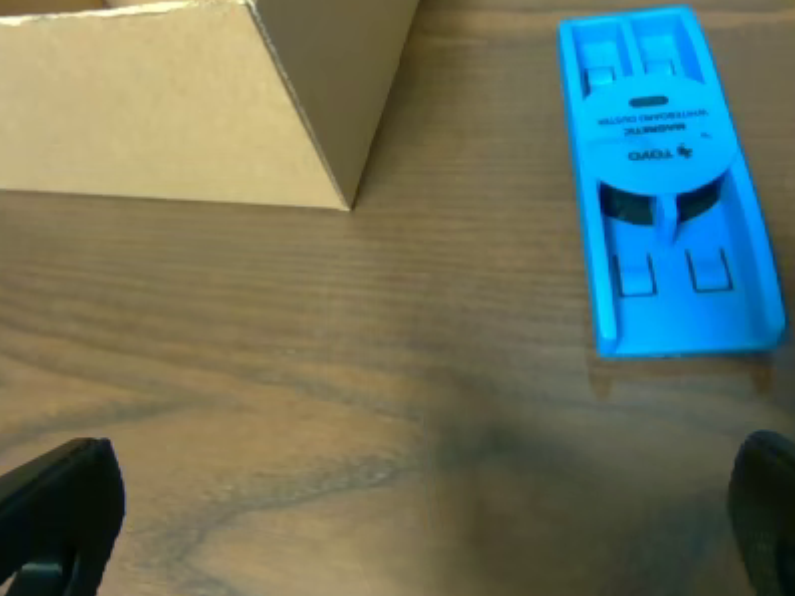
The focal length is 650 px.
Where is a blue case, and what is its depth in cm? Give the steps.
Pixel: (685, 287)
Opposite edges: (579, 197), (748, 174)
Size in pixels = sqrt((748 - 579)^2 + (197 - 174)^2) = 171 px
Real size: about 5.3 cm
Depth = focal length * real size / size in pixels = 650 * 5.3 / 171 = 20.1 cm
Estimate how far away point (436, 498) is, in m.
0.193
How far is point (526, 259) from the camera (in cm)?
23.3
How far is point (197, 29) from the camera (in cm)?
18.8
